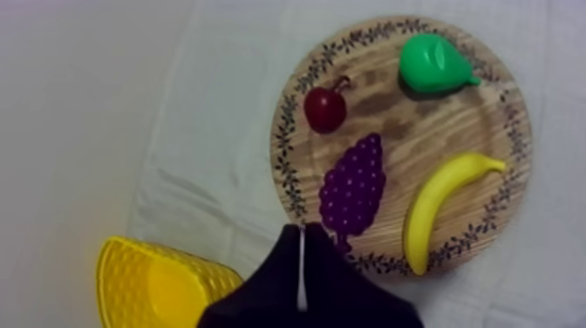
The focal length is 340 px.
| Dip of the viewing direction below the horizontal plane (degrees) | 66 |
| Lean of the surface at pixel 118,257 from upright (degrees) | 8 |
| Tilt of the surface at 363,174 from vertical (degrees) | 68 |
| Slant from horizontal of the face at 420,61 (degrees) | 21 |
